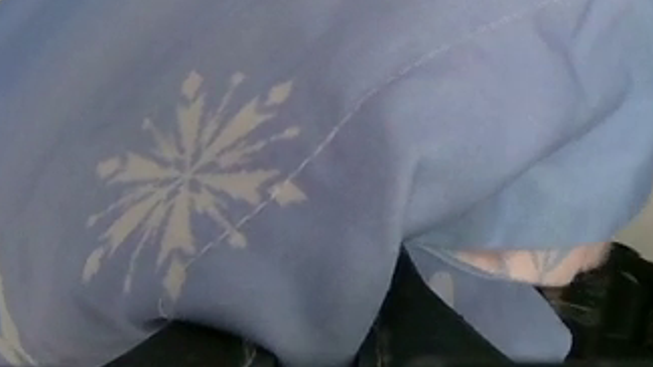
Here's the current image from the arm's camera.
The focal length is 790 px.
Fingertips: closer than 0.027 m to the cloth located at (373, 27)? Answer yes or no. No.
